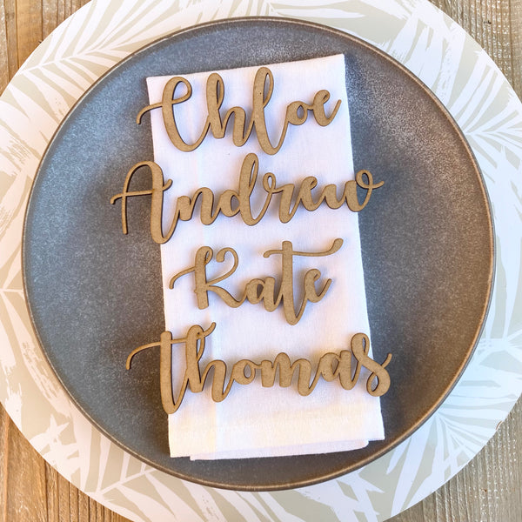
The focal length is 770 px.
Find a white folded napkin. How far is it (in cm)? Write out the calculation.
Pixel: (251, 323)
Edge pixels: (255, 69), (276, 455)
Apparent size = √((276 − 255)² + (455 − 69)²) = 387 px
Real size ≈ 22.0 cm
Depth = focal length × real size ÷ apparent size = 770 × 22.0 ÷ 387 = 43.8 cm
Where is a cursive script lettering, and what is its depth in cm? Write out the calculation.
Pixel: (264, 370)
Edge pixels: (126, 364), (387, 372)
Apparent size = √((387 − 126)² + (372 − 364)²) = 261 px
Real size ≈ 14.6 cm
Depth = focal length × real size ÷ apparent size = 770 × 14.6 ÷ 261 = 43.1 cm
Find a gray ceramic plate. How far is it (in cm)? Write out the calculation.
Pixel: (124, 269)
Edge pixels: (27, 269), (490, 220)
Apparent size = √((490 − 27)² + (269 − 220)²) = 466 px
Real size ≈ 27.0 cm
Depth = focal length × real size ÷ apparent size = 770 × 27.0 ÷ 466 = 44.6 cm
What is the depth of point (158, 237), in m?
0.437
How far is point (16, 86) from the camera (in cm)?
48.0
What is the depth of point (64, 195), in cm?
45.2
